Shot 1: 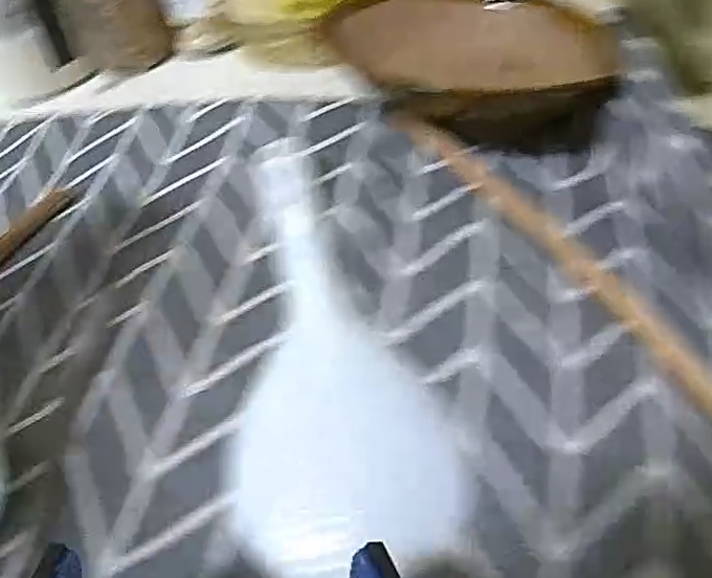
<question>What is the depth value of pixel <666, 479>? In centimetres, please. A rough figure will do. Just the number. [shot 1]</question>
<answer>16</answer>
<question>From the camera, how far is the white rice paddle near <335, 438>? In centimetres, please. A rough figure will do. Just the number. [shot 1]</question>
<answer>18</answer>
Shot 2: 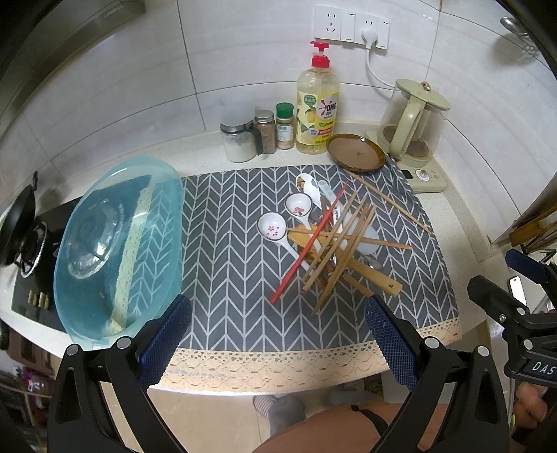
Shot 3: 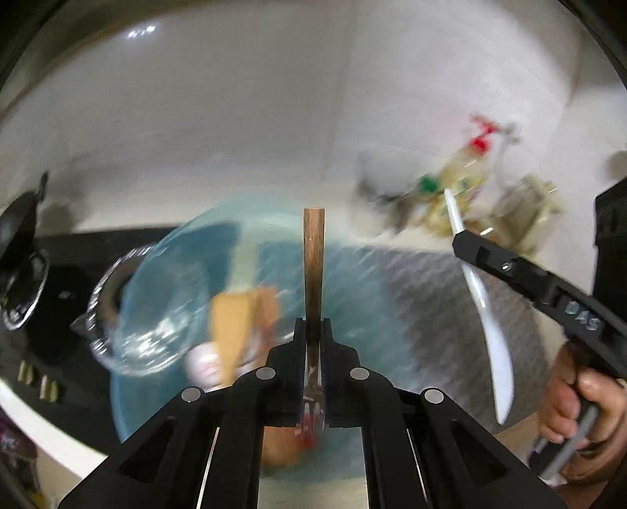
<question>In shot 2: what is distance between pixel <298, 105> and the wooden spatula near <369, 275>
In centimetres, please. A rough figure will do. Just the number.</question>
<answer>36</answer>
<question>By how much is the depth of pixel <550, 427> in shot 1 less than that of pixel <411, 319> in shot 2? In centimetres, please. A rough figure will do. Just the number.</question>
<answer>11</answer>
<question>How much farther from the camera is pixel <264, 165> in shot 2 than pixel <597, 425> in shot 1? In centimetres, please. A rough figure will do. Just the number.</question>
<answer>29</answer>
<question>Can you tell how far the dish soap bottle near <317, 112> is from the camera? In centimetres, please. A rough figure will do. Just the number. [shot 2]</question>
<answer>38</answer>
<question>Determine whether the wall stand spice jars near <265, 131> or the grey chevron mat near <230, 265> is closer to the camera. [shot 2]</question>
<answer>grey chevron mat</answer>
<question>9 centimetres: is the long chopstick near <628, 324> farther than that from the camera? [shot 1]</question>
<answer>Yes.</answer>
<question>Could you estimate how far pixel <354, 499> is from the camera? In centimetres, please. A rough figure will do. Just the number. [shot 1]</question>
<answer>16</answer>
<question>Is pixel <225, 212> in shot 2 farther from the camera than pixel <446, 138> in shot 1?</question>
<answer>Yes.</answer>
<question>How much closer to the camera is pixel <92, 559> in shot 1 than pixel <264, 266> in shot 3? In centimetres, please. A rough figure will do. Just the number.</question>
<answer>21</answer>
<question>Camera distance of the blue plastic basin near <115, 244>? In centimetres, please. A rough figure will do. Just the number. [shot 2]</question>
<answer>36</answer>
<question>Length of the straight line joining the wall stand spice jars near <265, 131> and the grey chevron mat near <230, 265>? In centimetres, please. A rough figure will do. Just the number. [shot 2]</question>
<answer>29</answer>
